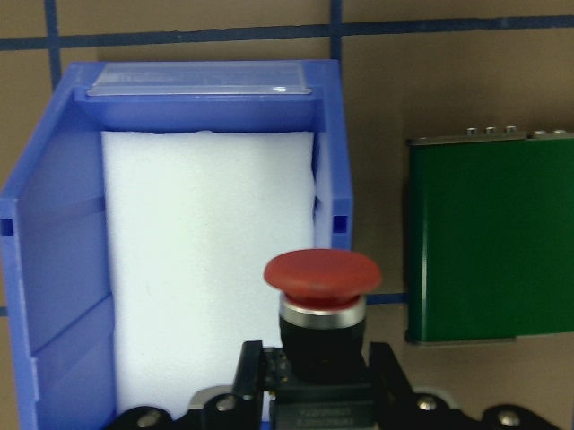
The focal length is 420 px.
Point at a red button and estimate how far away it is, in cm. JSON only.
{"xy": [317, 278], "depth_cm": 13.3}
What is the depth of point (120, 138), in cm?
33.3
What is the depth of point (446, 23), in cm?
35.0
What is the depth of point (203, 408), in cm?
11.3
